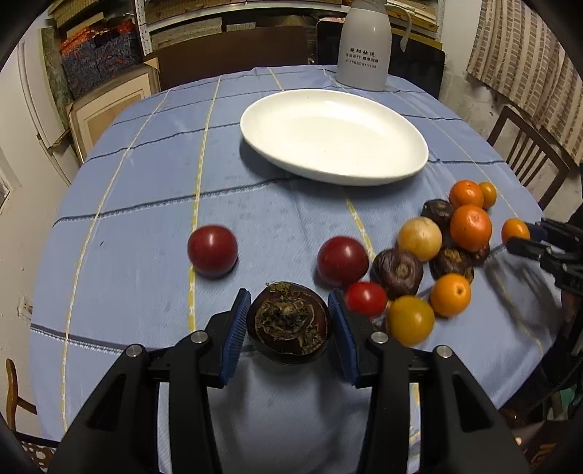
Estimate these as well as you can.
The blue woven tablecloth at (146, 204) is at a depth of 226 mm.
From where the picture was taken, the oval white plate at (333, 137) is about 287 mm away.
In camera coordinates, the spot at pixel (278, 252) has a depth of 190 mm.
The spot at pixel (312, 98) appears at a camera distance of 336 mm.
